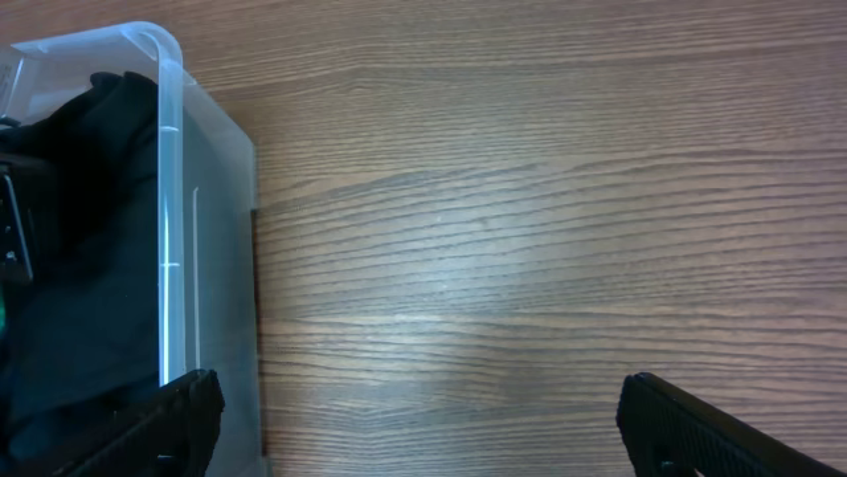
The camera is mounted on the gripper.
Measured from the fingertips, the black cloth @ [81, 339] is three hundred thirty-nine millimetres away.
